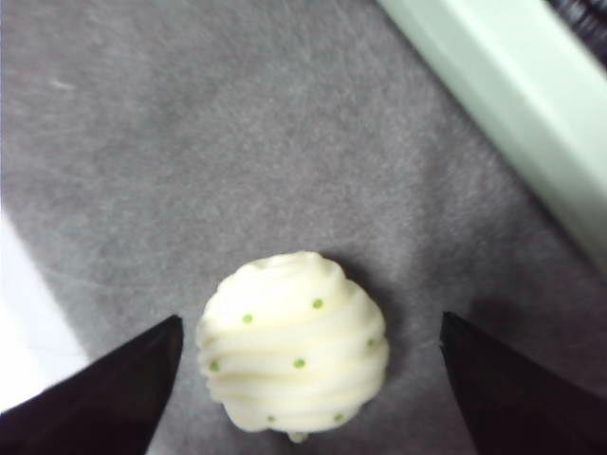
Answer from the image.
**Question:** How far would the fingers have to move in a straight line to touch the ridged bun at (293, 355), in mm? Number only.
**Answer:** 12

